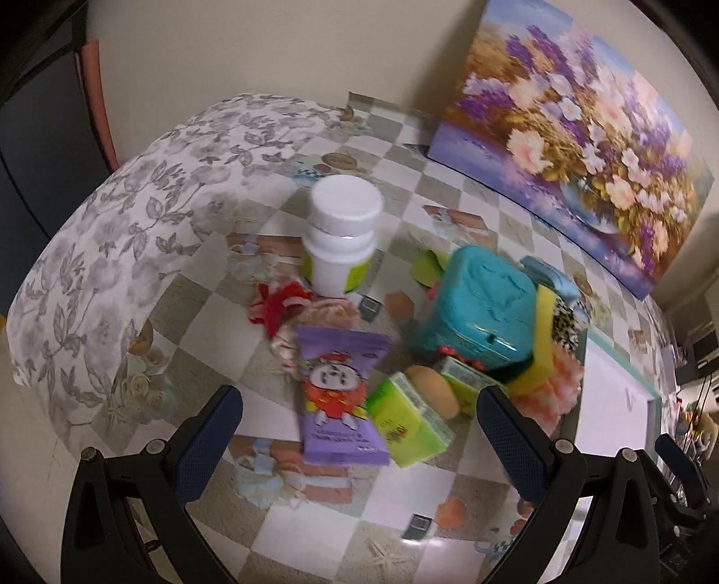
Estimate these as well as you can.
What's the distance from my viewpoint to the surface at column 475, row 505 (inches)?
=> The depth is 7.1 inches.
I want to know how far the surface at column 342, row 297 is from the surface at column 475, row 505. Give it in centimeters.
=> My estimate is 22.6 centimeters.
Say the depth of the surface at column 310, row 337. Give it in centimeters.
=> I'd say 18.2 centimeters.
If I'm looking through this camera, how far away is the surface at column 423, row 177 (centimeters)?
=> Around 37.2 centimeters.
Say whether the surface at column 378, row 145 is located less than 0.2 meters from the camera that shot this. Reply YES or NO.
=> NO
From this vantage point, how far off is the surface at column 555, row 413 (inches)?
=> The depth is 7.0 inches.
